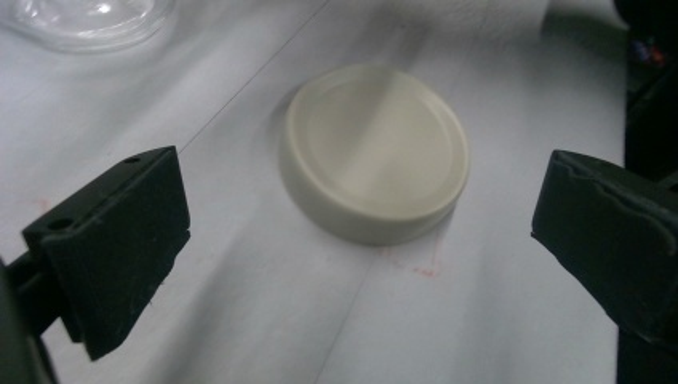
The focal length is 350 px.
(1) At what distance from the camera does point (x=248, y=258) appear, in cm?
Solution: 13.1 cm
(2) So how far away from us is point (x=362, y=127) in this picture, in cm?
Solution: 14.8 cm
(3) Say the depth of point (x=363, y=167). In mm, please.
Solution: 138 mm
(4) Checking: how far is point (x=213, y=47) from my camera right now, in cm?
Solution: 17.5 cm
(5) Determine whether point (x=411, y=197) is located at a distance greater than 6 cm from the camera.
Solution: yes
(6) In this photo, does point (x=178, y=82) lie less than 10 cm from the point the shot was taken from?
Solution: no
